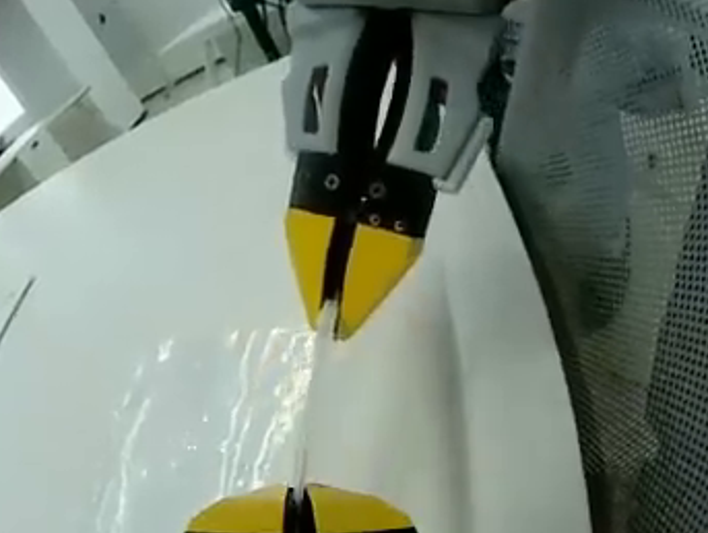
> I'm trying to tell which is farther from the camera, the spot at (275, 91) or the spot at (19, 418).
spot at (275, 91)
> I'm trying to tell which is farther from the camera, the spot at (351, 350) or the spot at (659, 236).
spot at (351, 350)
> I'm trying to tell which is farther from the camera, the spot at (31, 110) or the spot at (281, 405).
spot at (31, 110)
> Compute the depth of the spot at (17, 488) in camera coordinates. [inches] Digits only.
9.4
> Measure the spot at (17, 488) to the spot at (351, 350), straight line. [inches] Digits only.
11.6
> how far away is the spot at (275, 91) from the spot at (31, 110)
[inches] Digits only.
178.1
